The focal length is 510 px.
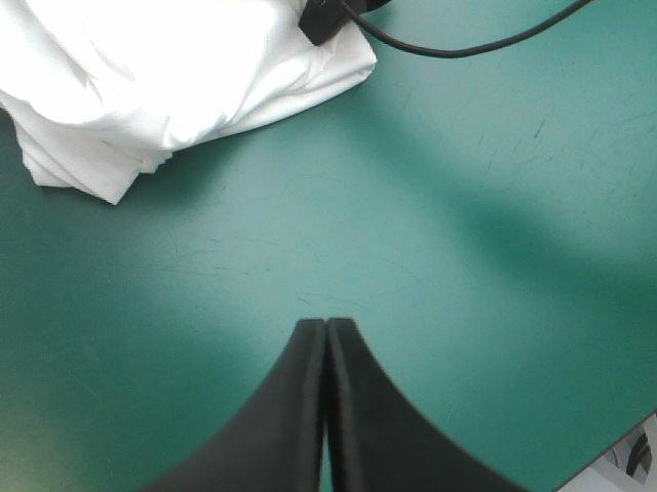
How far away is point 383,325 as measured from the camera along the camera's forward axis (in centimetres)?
35.3

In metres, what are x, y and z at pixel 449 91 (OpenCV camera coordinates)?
(0.099, -0.103, 0.405)

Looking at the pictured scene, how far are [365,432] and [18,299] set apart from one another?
314 millimetres

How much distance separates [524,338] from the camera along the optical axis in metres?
0.370

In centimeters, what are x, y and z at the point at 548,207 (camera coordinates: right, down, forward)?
(17.4, -1.0, 39.7)

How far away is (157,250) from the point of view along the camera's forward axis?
338mm

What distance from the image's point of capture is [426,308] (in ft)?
1.187

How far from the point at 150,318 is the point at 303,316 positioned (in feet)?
0.325

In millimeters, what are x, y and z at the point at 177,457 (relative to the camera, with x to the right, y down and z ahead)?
(-90, 145, 313)

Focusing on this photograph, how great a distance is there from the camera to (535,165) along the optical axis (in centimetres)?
40.4

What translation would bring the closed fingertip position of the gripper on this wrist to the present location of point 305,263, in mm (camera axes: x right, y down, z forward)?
(-15, -1, 233)

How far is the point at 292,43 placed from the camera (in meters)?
0.357

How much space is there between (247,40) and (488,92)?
19.8cm

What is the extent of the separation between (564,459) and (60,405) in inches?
13.10

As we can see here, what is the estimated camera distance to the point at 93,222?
1.098 feet

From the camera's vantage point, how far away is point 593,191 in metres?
0.408

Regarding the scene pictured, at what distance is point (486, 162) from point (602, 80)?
0.136m

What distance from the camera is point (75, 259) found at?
328mm

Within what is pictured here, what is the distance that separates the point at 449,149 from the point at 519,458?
0.741 ft

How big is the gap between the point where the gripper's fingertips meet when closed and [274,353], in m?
0.226

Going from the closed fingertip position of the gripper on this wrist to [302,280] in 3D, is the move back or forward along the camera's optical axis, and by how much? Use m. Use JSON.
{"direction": "forward", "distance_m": 0.230}

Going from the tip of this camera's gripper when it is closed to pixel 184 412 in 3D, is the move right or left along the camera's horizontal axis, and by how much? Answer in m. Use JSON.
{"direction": "left", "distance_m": 0.089}
